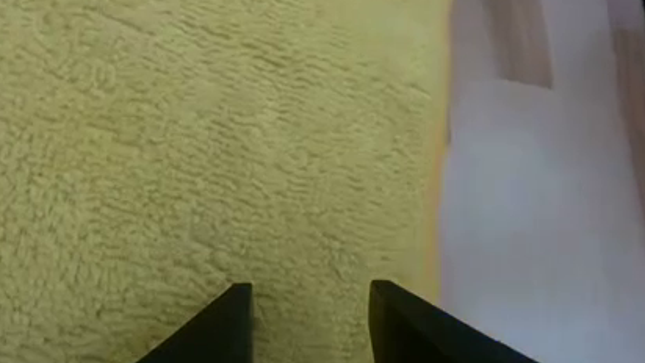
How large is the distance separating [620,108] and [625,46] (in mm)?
27

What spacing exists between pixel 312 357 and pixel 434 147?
67 millimetres

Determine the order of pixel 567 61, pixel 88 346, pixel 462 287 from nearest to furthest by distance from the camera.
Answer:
pixel 88 346 < pixel 462 287 < pixel 567 61

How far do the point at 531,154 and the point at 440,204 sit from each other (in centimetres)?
4.2

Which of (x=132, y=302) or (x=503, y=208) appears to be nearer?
(x=132, y=302)

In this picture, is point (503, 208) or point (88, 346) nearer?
point (88, 346)

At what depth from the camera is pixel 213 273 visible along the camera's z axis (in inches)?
4.22

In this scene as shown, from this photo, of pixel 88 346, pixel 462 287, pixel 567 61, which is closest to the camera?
pixel 88 346

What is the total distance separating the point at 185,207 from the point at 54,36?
0.153 feet

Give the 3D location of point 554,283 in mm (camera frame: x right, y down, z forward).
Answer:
(69, 31, 159)

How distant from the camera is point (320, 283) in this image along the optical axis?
11.8 cm

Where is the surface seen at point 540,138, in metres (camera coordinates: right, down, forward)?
(0.069, -0.013, 0.172)

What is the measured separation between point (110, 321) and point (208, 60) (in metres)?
0.064

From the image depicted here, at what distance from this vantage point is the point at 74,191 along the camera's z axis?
99 mm

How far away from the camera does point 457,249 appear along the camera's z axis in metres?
0.146

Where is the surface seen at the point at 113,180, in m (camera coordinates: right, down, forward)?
(-0.044, 0.000, 0.103)

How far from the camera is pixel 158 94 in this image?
11.2cm

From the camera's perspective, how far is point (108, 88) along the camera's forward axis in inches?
4.24

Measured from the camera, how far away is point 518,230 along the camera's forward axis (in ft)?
0.518

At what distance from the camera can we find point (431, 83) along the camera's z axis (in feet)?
0.493

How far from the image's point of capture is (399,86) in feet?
0.473

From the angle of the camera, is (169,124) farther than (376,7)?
No

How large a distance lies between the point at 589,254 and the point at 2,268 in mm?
165
